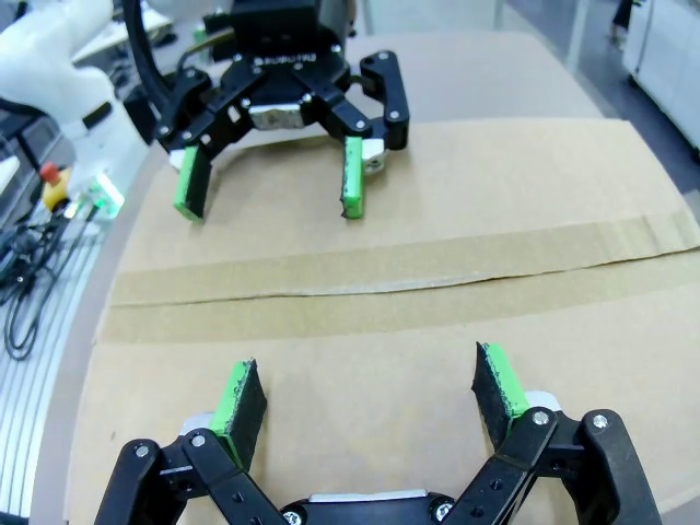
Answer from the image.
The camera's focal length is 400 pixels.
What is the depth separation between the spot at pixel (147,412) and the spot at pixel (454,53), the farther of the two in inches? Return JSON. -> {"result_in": 14.8}
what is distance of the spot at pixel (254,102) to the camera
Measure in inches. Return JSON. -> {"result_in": 8.4}
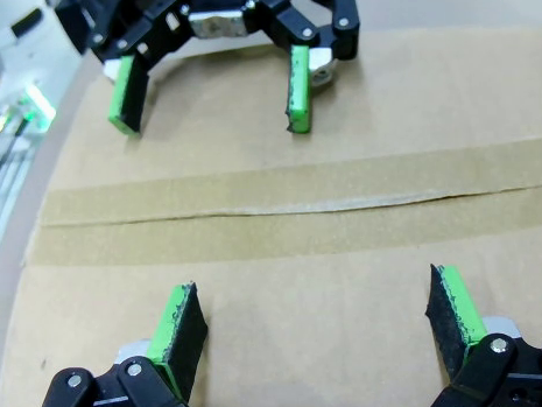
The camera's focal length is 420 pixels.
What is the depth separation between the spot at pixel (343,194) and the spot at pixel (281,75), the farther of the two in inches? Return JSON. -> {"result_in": 2.0}
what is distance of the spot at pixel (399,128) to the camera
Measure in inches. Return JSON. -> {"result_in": 7.6}
